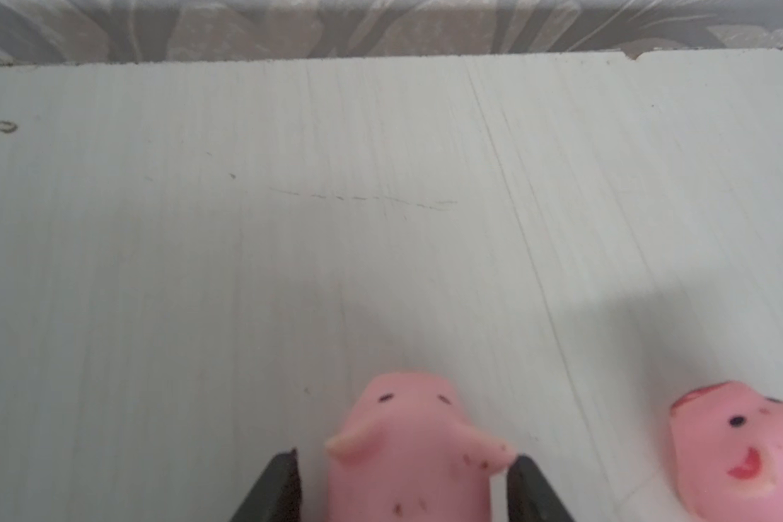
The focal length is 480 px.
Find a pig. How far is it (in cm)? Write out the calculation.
Position in the image: (415, 461)
Edges: (327, 506), (489, 506)
Span in the image = 489 - 327 = 162 px
Actual span ~ 2.8 cm
Distance from the camera = focal length * actual span / span in the image = 480 * 2.8 / 162 = 8.3 cm
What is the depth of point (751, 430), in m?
0.098
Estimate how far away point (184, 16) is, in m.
0.310
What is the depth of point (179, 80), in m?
0.150
